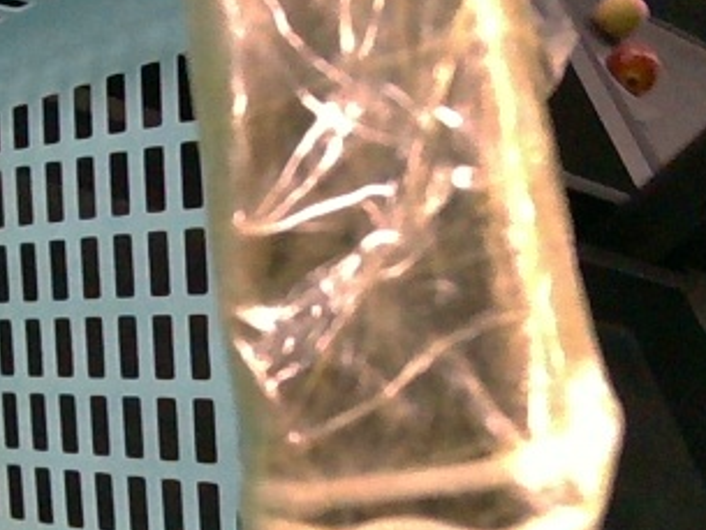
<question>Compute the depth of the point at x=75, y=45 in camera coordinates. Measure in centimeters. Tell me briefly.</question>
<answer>Looks like 28.7 cm.</answer>
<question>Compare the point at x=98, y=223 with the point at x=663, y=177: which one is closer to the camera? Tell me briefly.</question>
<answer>It's the point at x=98, y=223.</answer>
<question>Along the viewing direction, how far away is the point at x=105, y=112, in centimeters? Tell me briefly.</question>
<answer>29.1 cm or so.</answer>
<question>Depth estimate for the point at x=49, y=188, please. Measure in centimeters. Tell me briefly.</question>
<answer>That's 30.8 cm.</answer>
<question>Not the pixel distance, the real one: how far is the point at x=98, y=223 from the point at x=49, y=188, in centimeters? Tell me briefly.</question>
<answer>The distance is about 2.5 cm.</answer>
